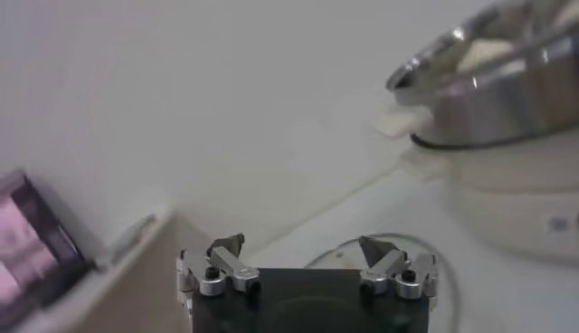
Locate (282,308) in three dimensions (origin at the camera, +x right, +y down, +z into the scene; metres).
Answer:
(-0.004, 0.063, 0.132)

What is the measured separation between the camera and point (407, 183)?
0.575 metres

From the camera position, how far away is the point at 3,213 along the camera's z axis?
64.2 cm

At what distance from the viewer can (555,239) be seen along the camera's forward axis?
0.272m

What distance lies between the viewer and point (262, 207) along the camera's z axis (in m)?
0.688

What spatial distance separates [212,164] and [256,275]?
1.765ft

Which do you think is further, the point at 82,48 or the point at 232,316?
the point at 82,48

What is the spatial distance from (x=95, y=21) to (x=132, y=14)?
74 millimetres

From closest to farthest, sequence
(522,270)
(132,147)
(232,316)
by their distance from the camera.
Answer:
(232,316)
(522,270)
(132,147)

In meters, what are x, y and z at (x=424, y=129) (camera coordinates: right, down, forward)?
(0.139, -0.039, 0.308)

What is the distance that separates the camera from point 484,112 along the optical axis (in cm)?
24.4

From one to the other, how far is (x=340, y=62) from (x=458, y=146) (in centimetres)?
37.1

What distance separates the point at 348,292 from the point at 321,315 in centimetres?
2.4

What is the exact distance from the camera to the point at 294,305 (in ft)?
0.443

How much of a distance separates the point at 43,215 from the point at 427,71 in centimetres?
82.8

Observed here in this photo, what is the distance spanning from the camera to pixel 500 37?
0.402 m

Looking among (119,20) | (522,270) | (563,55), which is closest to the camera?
(563,55)

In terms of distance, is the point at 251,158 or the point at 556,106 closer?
the point at 556,106

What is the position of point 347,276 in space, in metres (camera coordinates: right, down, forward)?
(0.031, 0.059, 0.162)

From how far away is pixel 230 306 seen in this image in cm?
13.3

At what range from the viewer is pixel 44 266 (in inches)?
26.40

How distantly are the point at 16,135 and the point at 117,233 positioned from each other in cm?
29.8

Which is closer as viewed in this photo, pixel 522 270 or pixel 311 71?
pixel 522 270
